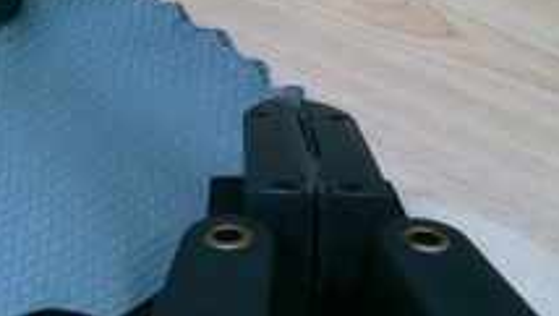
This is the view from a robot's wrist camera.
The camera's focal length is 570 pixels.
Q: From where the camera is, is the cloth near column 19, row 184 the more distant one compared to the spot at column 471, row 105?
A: No.
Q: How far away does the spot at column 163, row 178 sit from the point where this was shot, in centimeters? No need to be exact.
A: 11 cm.
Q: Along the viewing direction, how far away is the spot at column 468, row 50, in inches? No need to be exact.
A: 8 in.
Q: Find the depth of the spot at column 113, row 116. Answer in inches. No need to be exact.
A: 5 in.
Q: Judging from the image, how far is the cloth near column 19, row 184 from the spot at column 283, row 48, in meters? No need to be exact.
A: 0.11 m.
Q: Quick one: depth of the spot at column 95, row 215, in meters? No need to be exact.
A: 0.11 m.
